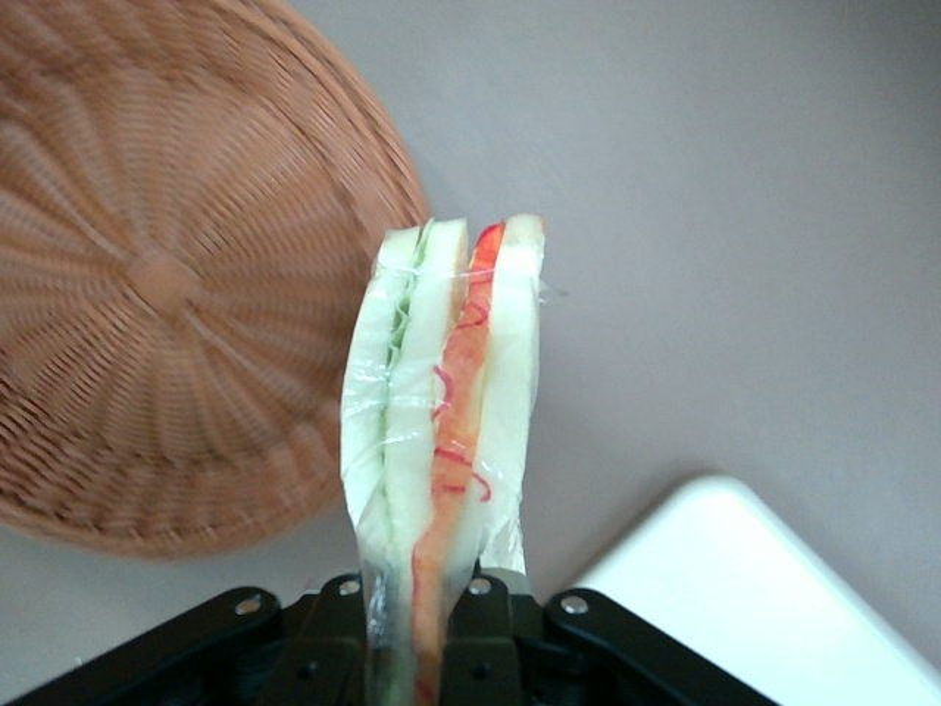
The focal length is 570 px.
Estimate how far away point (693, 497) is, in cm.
35.9
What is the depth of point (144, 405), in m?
0.325
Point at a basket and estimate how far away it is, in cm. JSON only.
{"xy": [208, 177], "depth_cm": 30.1}
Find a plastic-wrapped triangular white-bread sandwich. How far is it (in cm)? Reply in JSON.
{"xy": [438, 386], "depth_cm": 13.9}
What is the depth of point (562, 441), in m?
0.353
